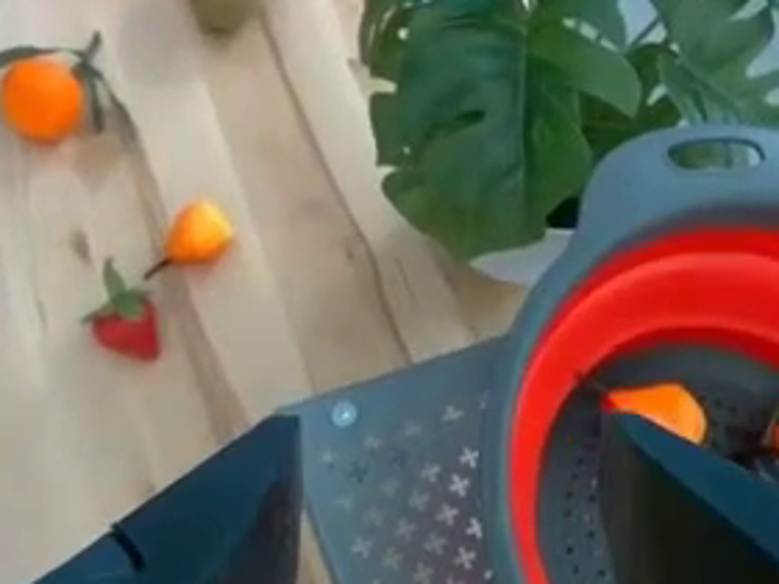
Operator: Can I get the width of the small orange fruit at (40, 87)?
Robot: 43 millimeters
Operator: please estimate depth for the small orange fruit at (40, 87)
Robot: 479 millimeters
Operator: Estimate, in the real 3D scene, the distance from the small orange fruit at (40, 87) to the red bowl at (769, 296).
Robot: 373 millimeters
